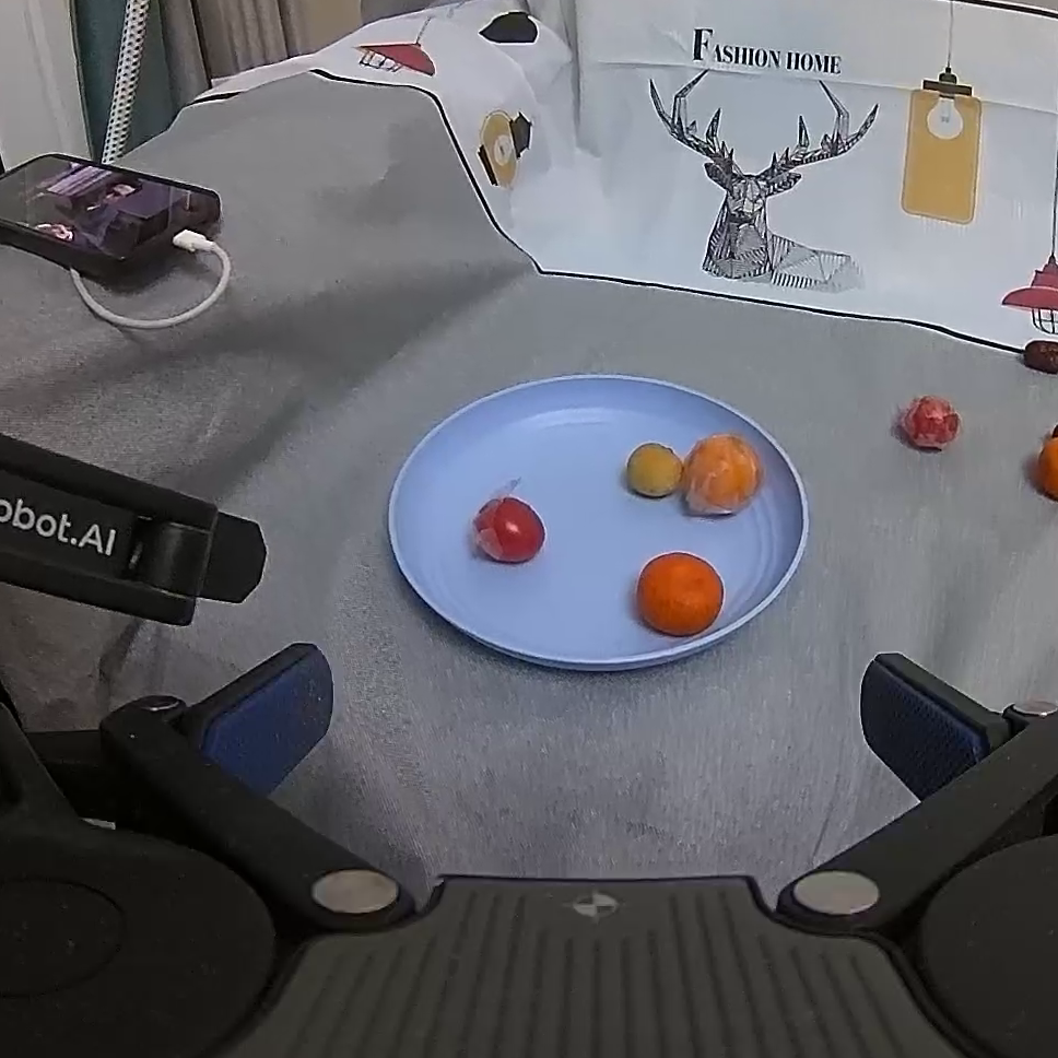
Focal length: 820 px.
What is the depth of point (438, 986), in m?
0.047
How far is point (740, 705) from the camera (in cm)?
32.1
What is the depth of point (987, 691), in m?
0.309
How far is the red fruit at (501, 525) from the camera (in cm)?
38.1
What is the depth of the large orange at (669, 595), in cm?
34.9
